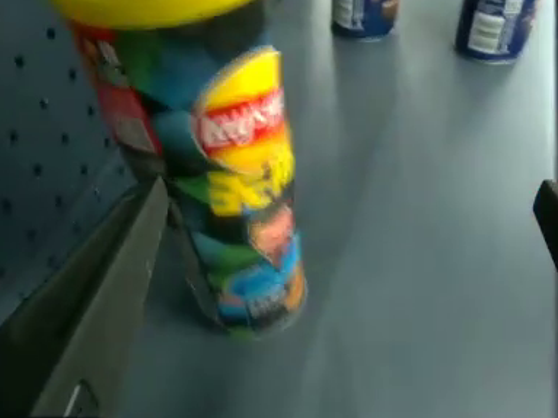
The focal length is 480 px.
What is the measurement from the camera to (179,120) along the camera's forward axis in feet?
0.508

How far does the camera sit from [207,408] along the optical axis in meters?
0.249

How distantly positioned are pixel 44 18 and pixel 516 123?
0.327m

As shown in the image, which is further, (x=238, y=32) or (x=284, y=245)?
(x=284, y=245)

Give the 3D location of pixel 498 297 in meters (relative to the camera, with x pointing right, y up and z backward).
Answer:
(0.130, -0.053, -0.270)

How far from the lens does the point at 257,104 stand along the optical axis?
0.160 m

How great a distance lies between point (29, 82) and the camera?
0.244 m

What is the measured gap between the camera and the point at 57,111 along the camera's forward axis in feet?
0.868

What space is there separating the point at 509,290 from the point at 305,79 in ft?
0.821

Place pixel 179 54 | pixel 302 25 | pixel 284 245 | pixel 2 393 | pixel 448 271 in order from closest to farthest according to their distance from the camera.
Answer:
1. pixel 2 393
2. pixel 179 54
3. pixel 284 245
4. pixel 448 271
5. pixel 302 25

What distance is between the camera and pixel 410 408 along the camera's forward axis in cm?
23.7

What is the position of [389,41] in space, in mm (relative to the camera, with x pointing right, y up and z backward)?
(107, 159, -450)

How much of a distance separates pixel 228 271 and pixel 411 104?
244mm

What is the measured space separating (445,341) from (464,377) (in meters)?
0.022

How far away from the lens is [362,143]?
0.365 m

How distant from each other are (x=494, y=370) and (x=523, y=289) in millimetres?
56

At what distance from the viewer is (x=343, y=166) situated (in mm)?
351

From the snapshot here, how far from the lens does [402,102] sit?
15.39 inches

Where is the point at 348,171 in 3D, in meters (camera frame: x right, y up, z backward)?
(0.052, 0.027, -0.347)

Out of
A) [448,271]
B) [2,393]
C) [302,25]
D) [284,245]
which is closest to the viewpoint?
[2,393]

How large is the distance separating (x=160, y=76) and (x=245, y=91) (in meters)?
0.026

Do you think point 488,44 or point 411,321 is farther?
point 488,44

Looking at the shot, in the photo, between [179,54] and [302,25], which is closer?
[179,54]
